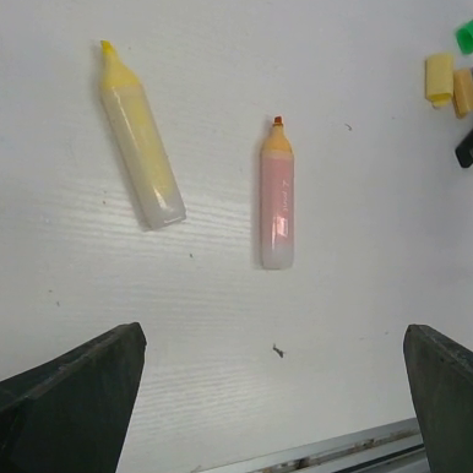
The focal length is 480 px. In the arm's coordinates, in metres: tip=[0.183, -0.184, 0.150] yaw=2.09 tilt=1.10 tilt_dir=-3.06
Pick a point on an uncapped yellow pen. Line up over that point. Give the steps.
Uncapped yellow pen: pixel (140, 141)
Where the gripper would land: (114, 323)
Error right in the picture ≈ 0.007 m
Error up in the picture ≈ 0.099 m
Picture right, in the arm's axes = (cos(yaw), sin(yaw)) = (cos(2.09), sin(2.09)) = (-0.496, 0.868)
Picture up, in the arm's axes = (-sin(yaw), cos(yaw)) = (-0.868, -0.496)
Move = error right × picture right + error up × picture up = 0.007 × (-0.496, 0.868) + 0.099 × (-0.868, -0.496) = (-0.089, -0.043) m
Target = tip + move = (0.183, -0.184) + (-0.089, -0.043) = (0.094, -0.227) m
Length of the move = √((-0.089)² + (-0.043)²) = 0.099 m
Lined up already (within 0.02 m)? 0.099 ≥ 0.02, so no
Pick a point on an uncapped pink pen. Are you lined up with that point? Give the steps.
Uncapped pink pen: pixel (276, 196)
Where the gripper would land: (114, 323)
Error right in the picture ≈ 0.102 m
Error up in the picture ≈ 0.081 m
Picture right, in the arm's axes = (cos(yaw), sin(yaw)) = (cos(2.09), sin(2.09)) = (-0.496, 0.868)
Picture up, in the arm's axes = (-sin(yaw), cos(yaw)) = (-0.868, -0.496)
Move = error right × picture right + error up × picture up = 0.102 × (-0.496, 0.868) + 0.081 × (-0.868, -0.496) = (-0.121, 0.048) m
Target = tip + move = (0.183, -0.184) + (-0.121, 0.048) = (0.062, -0.136) m
Length of the move = √((-0.121)² + 0.048²) = 0.130 m
Lined up (within 0.02 m)? 0.130 ≥ 0.02, so no
